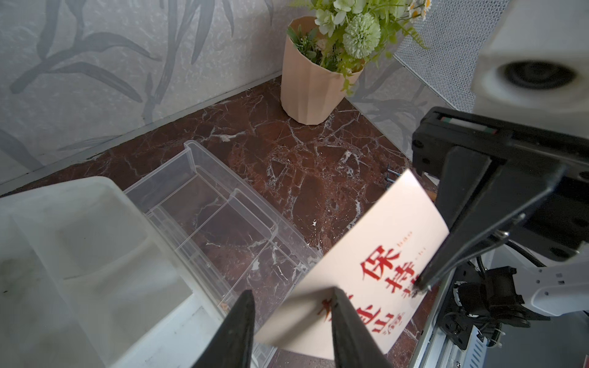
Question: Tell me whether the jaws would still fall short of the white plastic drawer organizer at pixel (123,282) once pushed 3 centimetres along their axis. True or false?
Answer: true

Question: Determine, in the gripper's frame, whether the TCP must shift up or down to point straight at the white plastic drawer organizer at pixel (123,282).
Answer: down

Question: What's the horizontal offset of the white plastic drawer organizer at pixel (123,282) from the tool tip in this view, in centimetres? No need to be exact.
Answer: left by 14 centimetres

